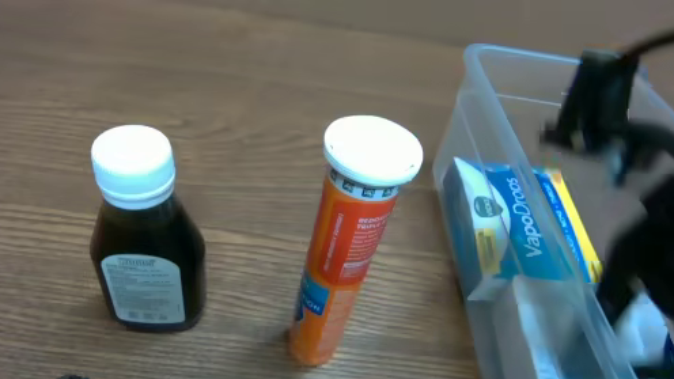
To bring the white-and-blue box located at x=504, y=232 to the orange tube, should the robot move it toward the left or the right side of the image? left
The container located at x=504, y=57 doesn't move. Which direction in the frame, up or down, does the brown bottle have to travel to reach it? up
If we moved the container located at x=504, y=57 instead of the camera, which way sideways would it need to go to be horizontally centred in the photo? left
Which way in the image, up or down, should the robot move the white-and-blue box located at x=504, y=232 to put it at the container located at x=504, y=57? up
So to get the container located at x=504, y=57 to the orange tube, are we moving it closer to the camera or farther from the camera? closer
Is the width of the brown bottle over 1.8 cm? Yes.
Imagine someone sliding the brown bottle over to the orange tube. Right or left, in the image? right
